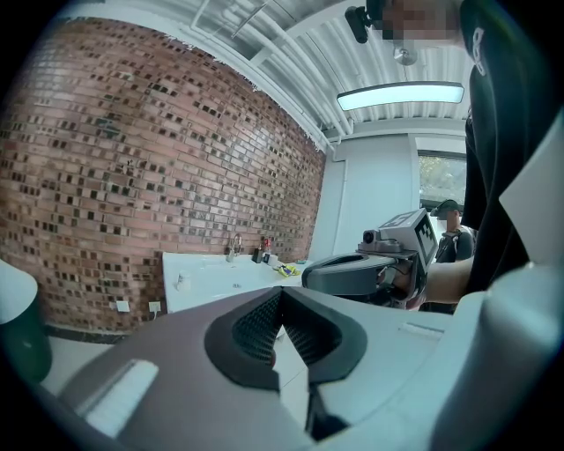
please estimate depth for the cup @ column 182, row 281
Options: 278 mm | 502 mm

502 mm

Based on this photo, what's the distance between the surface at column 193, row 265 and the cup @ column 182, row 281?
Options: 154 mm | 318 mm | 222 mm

318 mm

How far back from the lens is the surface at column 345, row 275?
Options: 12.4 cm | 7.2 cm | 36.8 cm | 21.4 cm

12.4 cm

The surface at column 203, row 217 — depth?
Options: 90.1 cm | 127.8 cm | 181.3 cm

90.1 cm

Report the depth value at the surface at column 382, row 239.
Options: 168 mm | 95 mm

168 mm

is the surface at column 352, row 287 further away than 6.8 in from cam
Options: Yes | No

No

